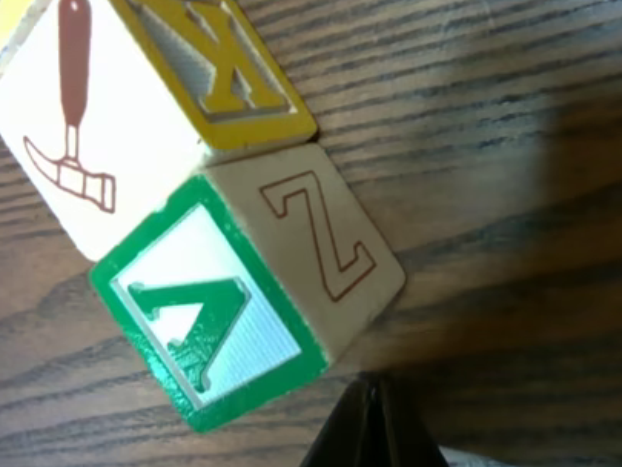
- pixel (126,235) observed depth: 3.0 in
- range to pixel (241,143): 2.8 in
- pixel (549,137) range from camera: 2.8 in
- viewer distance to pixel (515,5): 2.7 in
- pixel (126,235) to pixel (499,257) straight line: 2.3 in
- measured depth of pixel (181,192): 2.7 in
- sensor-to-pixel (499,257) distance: 3.2 in
